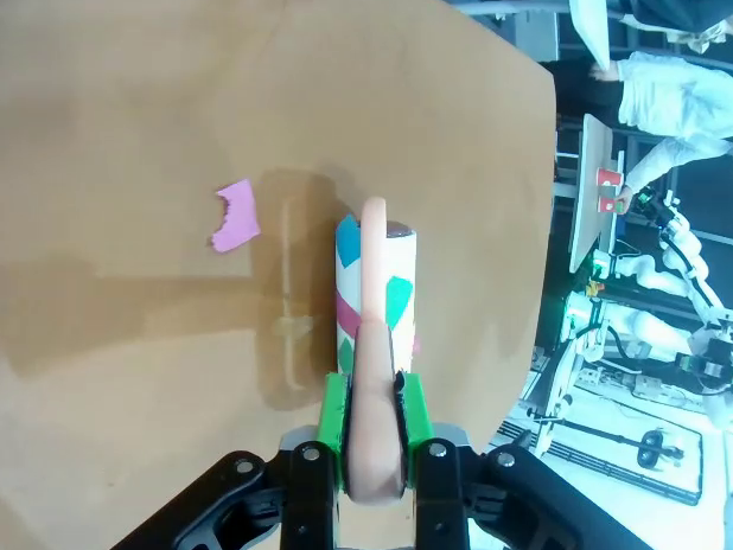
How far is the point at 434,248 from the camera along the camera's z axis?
347mm

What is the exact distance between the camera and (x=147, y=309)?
156 mm

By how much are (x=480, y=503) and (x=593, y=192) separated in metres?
1.789

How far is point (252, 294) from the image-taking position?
20.1cm

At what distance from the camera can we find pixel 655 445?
1420mm

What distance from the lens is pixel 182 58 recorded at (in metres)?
0.145

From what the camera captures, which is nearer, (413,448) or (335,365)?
(413,448)

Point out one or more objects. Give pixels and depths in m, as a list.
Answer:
- roller (376, 292): 0.170 m
- small pink paper scrap (234, 218): 0.184 m

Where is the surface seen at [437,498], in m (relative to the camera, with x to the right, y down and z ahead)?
(0.017, 0.052, 0.091)

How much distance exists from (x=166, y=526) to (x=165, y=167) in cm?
12.7

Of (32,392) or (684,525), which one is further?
(684,525)

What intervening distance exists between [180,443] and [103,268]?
0.090 metres

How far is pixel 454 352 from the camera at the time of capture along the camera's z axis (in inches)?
16.78

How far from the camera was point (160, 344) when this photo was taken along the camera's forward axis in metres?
0.163

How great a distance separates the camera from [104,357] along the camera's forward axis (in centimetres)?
14.2

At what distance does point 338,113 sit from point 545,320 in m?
1.616

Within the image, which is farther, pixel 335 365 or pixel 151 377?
pixel 335 365

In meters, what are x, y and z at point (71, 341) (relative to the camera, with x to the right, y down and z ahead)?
(-0.108, 0.024, 0.130)
